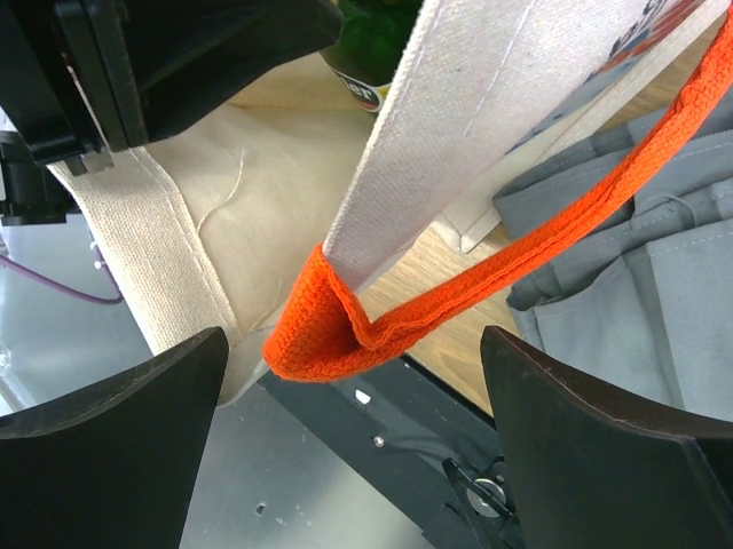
Q: Say the depth of the orange handle at [332, 326]. Use mm. No need to be exact. Leave out the unit.
A: 112
Q: Looking at this photo, what's the depth of the spot at pixel [142, 88]? Use mm. No need to be exact. Leave out the unit.
A: 110
Q: The orange handle at [332, 326] is how far from the spot at pixel [243, 146]? Use mm. No need to be exact. Leave out the unit.
A: 109
Q: Given the spot at pixel [278, 157] and the spot at pixel [266, 101], return the one farther from the camera.
A: spot at pixel [266, 101]
